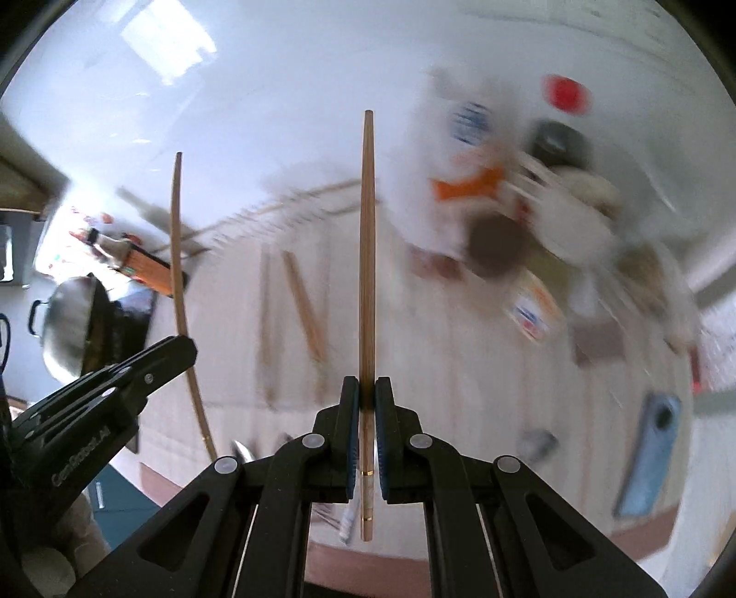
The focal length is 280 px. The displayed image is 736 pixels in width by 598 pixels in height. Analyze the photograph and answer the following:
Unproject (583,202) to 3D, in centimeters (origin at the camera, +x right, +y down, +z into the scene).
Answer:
(13.8, -7.0, 13.3)

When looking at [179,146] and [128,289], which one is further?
[128,289]

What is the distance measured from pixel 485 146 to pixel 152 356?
313 millimetres

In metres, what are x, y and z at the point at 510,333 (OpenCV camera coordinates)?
(0.159, 0.024, 0.286)

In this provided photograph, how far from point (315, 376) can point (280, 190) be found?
271 mm

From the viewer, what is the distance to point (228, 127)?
0.259 m

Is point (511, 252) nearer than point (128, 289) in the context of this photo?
Yes

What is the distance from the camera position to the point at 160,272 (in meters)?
0.427

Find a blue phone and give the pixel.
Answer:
[651, 453]

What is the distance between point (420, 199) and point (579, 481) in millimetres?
346

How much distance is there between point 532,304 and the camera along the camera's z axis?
0.238 meters

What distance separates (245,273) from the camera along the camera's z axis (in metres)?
0.442

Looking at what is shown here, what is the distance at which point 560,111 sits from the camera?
0.135m

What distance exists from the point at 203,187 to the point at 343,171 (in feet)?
0.728

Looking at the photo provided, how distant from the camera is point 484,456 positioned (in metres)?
0.254

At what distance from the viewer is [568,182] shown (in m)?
0.142

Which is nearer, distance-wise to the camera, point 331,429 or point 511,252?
point 331,429

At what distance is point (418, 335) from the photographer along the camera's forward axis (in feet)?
1.051

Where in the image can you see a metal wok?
(69, 331)
